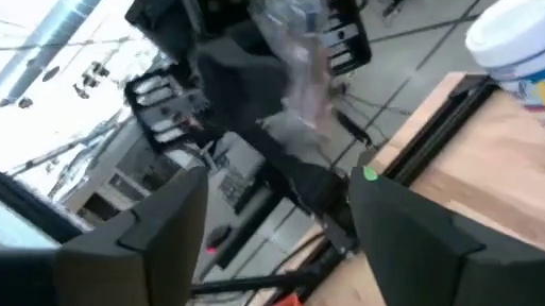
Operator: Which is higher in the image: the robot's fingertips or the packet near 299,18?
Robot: The packet near 299,18.
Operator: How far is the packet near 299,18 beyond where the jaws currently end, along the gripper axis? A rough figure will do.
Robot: Roughly 7 cm.
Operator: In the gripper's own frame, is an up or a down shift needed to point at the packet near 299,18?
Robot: Up.
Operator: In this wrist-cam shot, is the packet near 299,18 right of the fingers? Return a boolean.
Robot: True
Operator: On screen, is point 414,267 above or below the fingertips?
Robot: Below.
